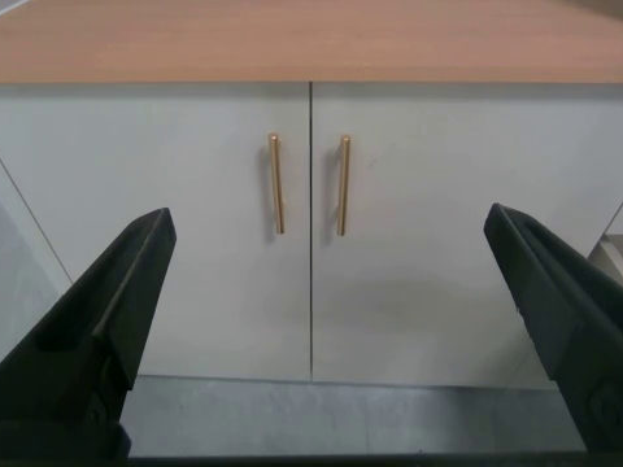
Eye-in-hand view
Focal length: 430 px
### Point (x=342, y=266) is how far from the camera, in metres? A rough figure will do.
0.68

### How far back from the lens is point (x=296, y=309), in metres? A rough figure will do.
0.76

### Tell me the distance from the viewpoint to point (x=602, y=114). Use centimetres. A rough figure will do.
49

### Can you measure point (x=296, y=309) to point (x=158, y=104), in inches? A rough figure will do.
17

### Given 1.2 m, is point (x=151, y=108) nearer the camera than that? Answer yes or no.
Yes

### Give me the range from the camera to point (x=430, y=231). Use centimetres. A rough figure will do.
62

